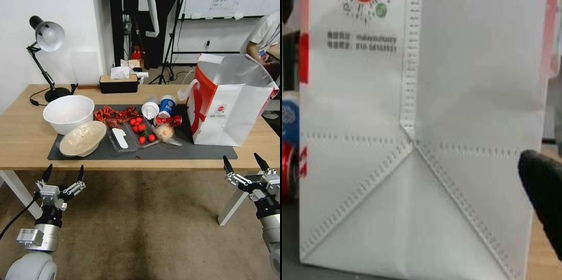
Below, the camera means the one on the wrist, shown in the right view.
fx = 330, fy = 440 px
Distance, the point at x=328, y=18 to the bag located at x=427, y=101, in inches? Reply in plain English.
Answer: Close to 3.6 in.
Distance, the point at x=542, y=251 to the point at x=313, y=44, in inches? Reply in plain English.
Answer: Close to 10.2 in.
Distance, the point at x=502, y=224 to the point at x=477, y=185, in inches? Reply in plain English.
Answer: Close to 1.1 in.
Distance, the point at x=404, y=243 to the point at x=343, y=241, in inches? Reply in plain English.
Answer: Close to 2.1 in.
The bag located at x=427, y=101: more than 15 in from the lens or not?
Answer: No.
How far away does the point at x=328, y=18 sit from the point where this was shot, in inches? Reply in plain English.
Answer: About 10.0 in from the camera.
